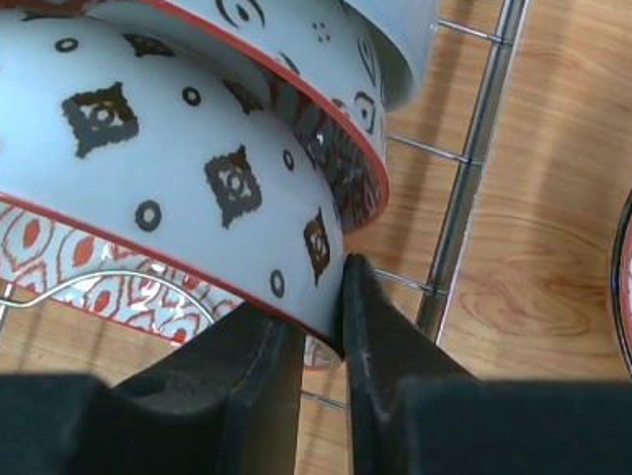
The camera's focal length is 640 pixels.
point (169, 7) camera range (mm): 89
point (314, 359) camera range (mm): 143
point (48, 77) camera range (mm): 89
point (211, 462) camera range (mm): 53
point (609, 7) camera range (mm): 225
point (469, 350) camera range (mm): 225
